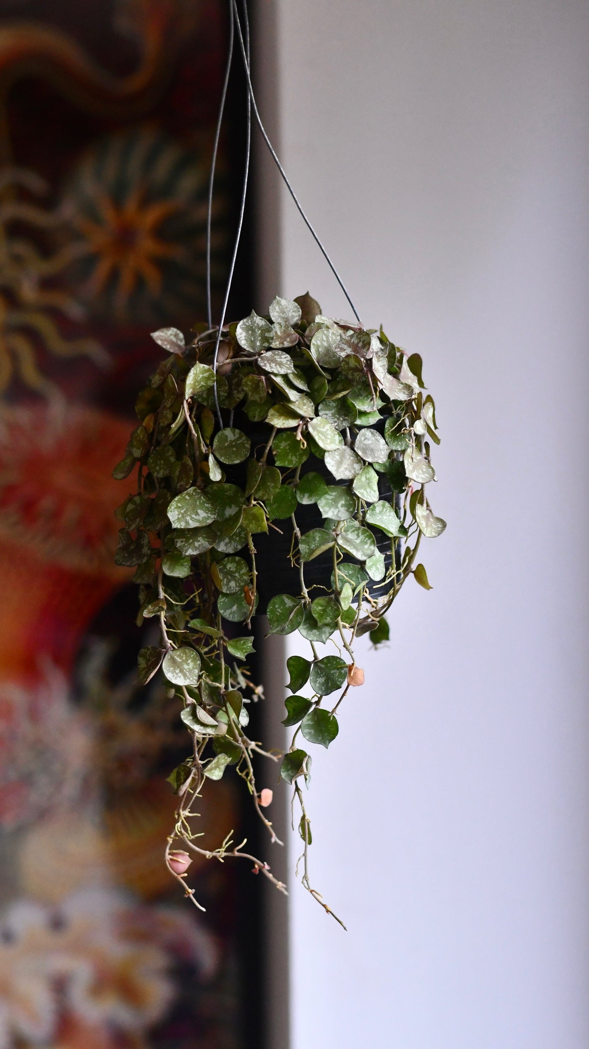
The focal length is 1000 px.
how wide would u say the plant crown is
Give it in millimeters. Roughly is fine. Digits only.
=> 181
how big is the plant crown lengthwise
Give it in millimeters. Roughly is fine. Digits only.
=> 350
